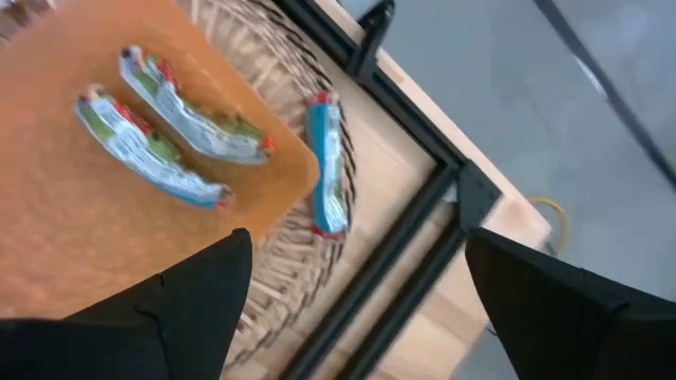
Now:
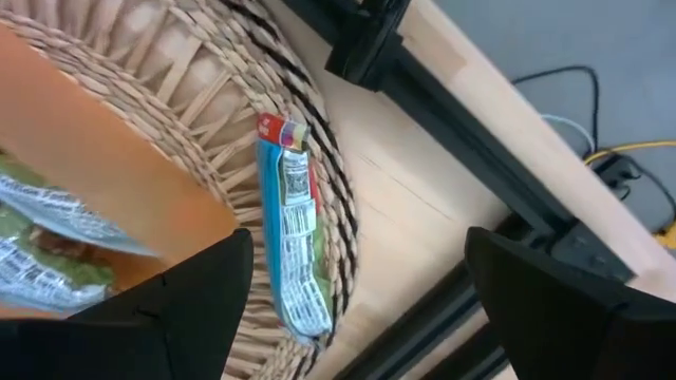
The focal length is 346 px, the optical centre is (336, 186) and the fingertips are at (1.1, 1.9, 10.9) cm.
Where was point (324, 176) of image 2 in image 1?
[339, 135]
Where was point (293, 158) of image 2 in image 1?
[333, 110]
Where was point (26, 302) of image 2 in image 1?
[178, 191]
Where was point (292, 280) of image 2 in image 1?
[326, 190]
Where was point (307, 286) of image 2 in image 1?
[331, 200]
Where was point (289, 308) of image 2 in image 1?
[325, 210]
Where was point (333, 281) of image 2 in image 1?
[342, 206]
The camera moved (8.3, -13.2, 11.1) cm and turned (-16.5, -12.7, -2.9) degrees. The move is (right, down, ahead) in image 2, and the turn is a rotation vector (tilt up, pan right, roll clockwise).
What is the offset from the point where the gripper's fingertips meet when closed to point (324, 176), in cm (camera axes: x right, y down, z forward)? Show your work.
Match in image 1: (339, 135)
Lens distortion: small
With the camera's turn undone = (339, 135) rotated by (16.5, 12.7, 2.9) degrees = (427, 24)
Shift in y = 24 − 176 = -152 px
Pixels from centre = 24 − 186 = -162 px
Depth = (focal length × move down − pixels from centre × move ahead) / shift = (346 × (-13.2) − (-162) × 11.1) / (-152) = (-4567.2 − (-1798.2)) / (-152) = -2769 / (-152) = 18.2 cm
Right of the camera = (x − centre x) × depth / focal length = (324 − 336) × 18.2 / 346 = -0.6 cm
Down from the camera = (y − centre y) × depth / focal length = (176 − 186) × 18.2 / 346 = -0.5 cm
From the fingertips = (right, down, depth) − fingertips = (-0.6, -0.5, 18.2) − (1.1, 1.9, 10.9) = (-1.7, -2.4, 7.3) cm
Between the fingers? no
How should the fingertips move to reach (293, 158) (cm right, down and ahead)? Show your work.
Match in image 1: (333, 110)
Lens distortion: small
With the camera's turn undone = (333, 110) rotated by (16.5, 12.7, 2.9) degrees = (423, -7)
Shift in y = -7 − 158 = -165 px
Pixels from centre = -7 − 186 = -193 px
Depth = (focal length × move down − pixels from centre × move ahead) / shift = (346 × (-13.2) − (-193) × 11.1) / (-165) = (-4567.2 − (-2142.3)) / (-165) = -2424.9 / (-165) = 14.7 cm
Right of the camera = (x − centre x) × depth / focal length = (293 − 336) × 14.7 / 346 = -1.8 cm
Down from the camera = (y − centre y) × depth / focal length = (158 − 186) × 14.7 / 346 = -1.2 cm
From the fingertips = (right, down, depth) − fingertips = (-1.8, -1.2, 14.7) − (1.1, 1.9, 10.9) = (-2.9, -3.1, 3.8) cm
Between the fingers? no
